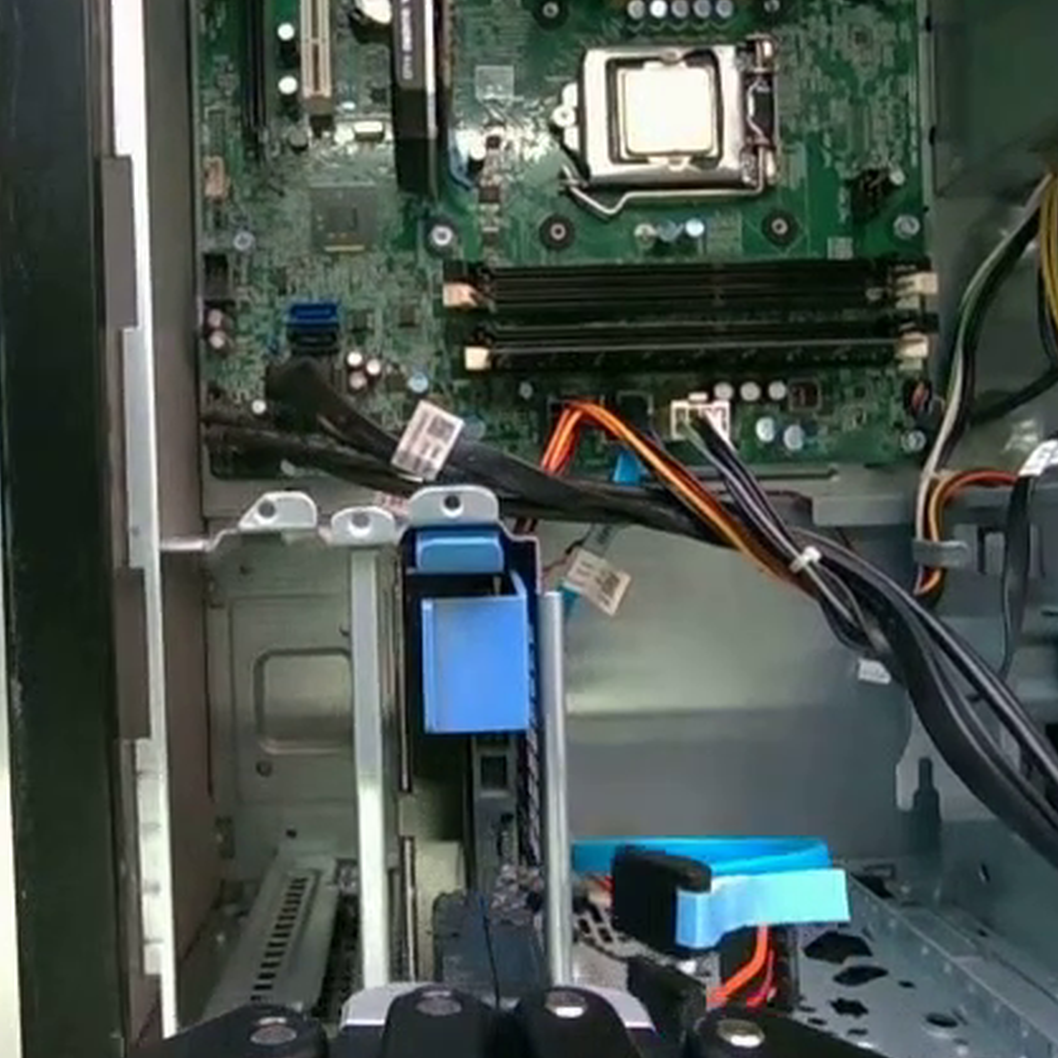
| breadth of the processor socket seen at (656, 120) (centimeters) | 5.0 |
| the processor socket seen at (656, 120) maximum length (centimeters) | 7.4 |
